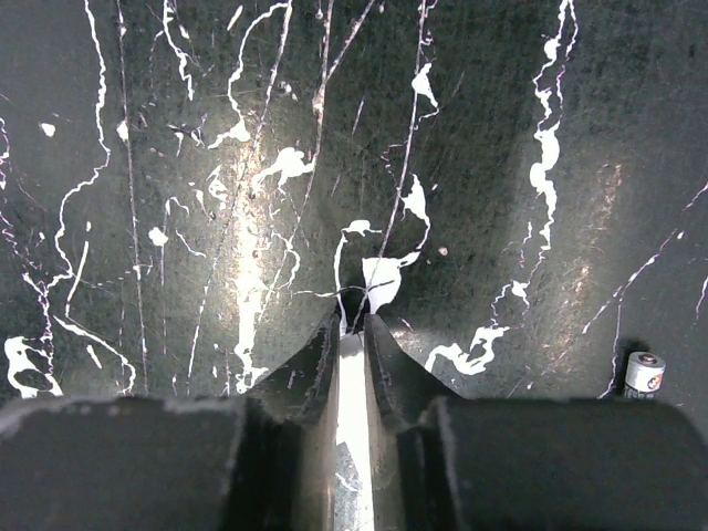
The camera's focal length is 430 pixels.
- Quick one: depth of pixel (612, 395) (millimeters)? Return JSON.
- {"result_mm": 153}
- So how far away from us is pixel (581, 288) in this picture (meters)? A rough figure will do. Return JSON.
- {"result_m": 0.14}
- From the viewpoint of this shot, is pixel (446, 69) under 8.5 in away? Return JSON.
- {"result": true}
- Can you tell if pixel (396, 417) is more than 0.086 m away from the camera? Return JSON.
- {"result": false}
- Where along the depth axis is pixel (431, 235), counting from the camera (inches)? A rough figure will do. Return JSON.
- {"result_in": 6}
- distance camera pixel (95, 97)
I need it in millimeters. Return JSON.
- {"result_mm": 137}
